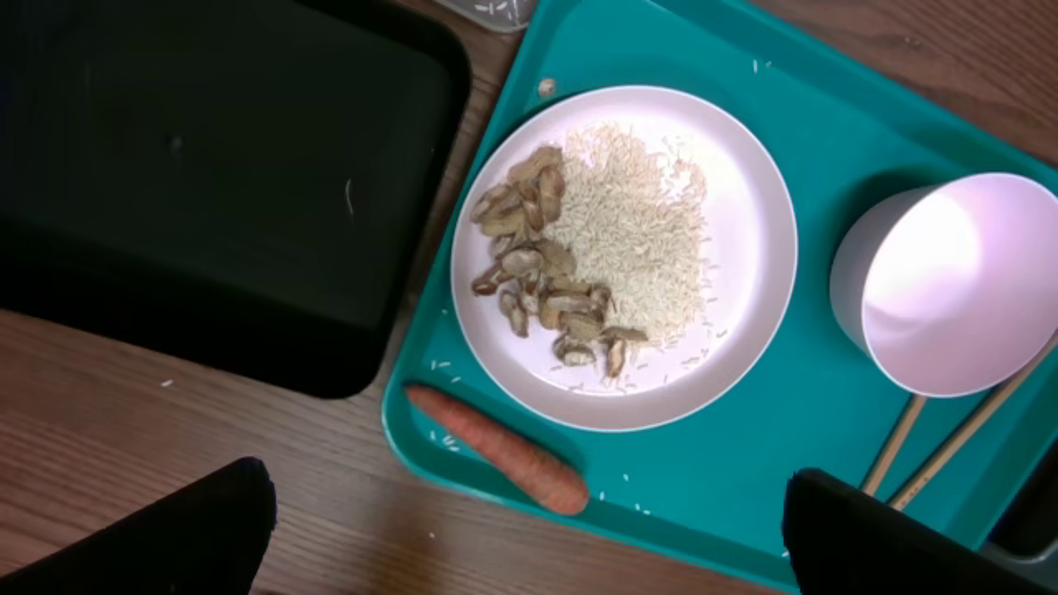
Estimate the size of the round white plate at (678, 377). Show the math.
Real size ~ 19.0 cm
Opposite edges: (624, 86), (624, 430)
Size in pixels = 430 - 86 = 344 px
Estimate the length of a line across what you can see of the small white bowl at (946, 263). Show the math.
Real size ~ 11.7 cm
Opposite edges: (943, 185), (943, 395)
Size in pixels = 395 - 185 = 210 px
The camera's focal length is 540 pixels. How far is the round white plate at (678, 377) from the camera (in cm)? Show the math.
Depth = focal length * real size / size in pixels = 540 * 19.0 / 344 = 29.8 cm
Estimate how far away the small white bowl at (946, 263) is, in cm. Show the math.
Depth = focal length * real size / size in pixels = 540 * 11.7 / 210 = 30.1 cm
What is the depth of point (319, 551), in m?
0.338
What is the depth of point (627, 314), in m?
0.300
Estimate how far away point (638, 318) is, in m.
0.303
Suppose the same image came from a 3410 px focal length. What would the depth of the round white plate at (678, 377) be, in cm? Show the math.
Depth = focal length * real size / size in pixels = 3410 * 19.0 / 344 = 188.3 cm
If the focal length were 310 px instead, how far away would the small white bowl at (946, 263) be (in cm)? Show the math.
Depth = focal length * real size / size in pixels = 310 * 11.7 / 210 = 17.3 cm
